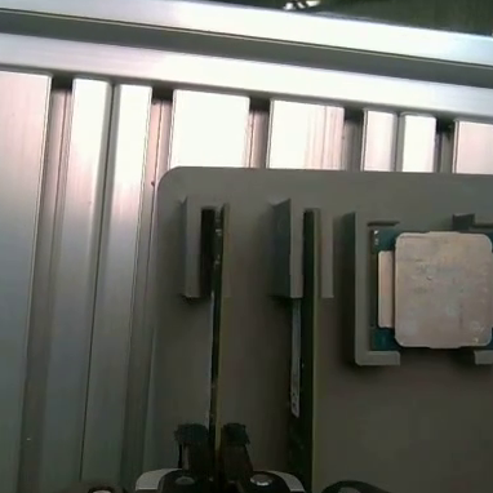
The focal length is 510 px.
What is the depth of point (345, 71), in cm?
21.4
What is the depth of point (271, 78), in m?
0.209
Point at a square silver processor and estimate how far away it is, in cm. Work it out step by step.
Pixel: (447, 274)
Edge pixels: (440, 232), (440, 347)
Apparent size = 347 - 232 = 115 px
True size ~ 4.3 cm
Distance = focal length * true size / apparent size = 510 * 4.3 / 115 = 19.1 cm
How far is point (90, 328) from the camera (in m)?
0.200
